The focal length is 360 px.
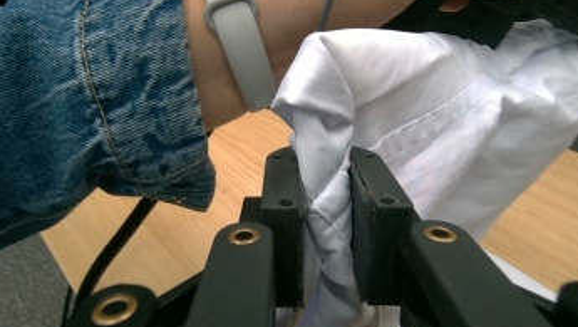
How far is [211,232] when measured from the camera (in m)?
0.387

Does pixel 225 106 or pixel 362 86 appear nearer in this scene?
pixel 362 86

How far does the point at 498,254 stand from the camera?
379 mm

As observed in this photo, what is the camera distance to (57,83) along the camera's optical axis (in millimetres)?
132

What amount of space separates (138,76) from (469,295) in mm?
129

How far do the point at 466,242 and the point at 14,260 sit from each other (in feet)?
4.397

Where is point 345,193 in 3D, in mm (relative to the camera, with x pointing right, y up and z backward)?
(15, -8, -96)

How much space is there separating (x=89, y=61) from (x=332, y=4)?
0.096 m

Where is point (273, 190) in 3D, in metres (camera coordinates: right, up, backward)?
(-0.004, -0.006, -0.085)

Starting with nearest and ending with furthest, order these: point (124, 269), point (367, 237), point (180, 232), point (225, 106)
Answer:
point (367, 237) < point (225, 106) < point (124, 269) < point (180, 232)

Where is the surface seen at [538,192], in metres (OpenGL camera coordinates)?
(0.312, -0.036, -0.455)

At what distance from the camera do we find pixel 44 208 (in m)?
0.145

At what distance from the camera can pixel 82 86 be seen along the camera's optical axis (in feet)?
0.435

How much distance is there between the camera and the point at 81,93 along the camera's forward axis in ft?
0.436

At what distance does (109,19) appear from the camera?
13.3cm

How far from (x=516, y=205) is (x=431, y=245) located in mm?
444

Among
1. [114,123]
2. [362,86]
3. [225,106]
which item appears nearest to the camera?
[362,86]

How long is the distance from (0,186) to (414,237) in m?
0.150

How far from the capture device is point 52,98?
0.133 meters

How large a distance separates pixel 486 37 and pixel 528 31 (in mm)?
30

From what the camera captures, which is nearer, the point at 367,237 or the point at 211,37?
the point at 367,237

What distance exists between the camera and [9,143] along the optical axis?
0.133 meters

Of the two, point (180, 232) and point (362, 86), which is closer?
point (362, 86)
